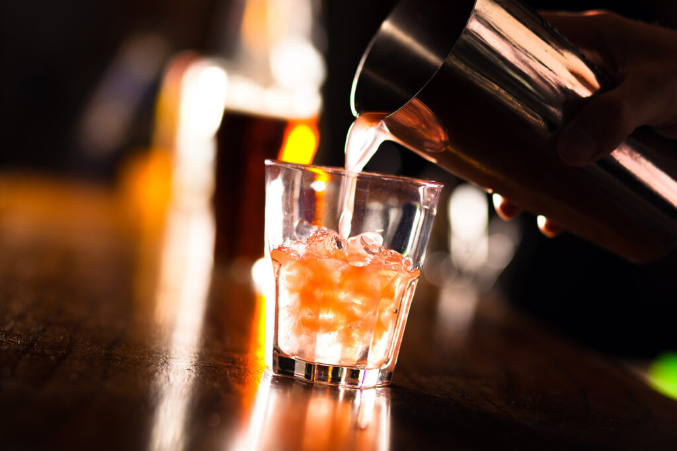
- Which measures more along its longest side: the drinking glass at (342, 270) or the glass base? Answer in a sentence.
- Between the glass base and the drinking glass at (342, 270), the bigger item is the drinking glass.
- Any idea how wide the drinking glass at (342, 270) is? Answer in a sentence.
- A grasp on the drinking glass at (342, 270) requires a jaw opening of about 7.2 centimetres.
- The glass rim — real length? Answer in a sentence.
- At full length, the glass rim measures close to 8.5 centimetres.
